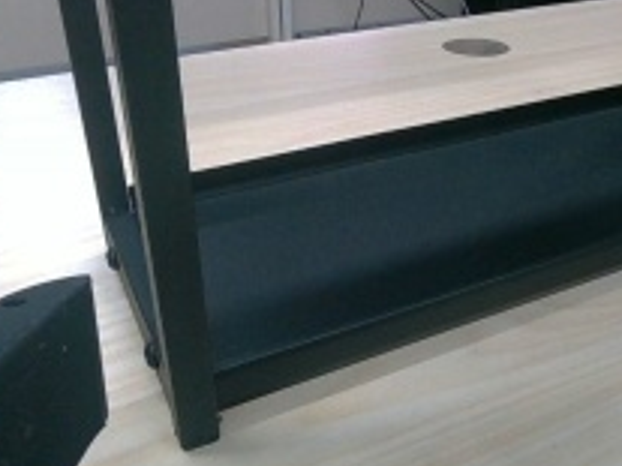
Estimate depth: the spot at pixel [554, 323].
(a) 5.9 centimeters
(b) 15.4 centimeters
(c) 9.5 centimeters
b
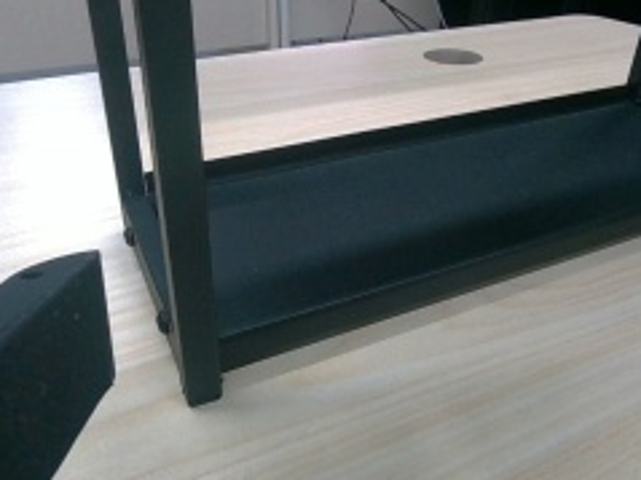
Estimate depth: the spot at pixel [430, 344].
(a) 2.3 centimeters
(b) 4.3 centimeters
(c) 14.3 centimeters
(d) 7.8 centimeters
c
